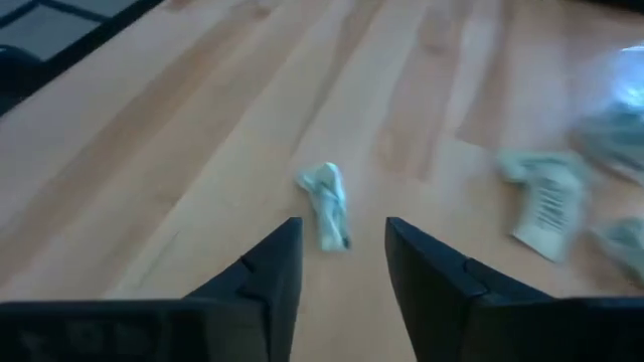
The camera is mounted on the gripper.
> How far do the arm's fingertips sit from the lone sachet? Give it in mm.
74 millimetres
